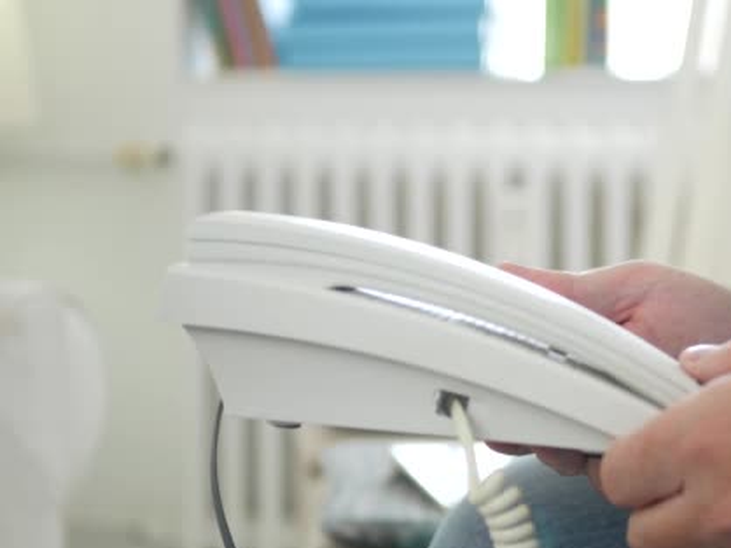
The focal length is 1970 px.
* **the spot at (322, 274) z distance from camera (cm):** 77.3
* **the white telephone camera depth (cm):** 75.8
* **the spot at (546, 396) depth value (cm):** 75.1
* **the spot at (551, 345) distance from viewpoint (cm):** 76.9
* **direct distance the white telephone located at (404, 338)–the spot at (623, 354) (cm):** 8.4
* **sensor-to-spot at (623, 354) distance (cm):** 76.1
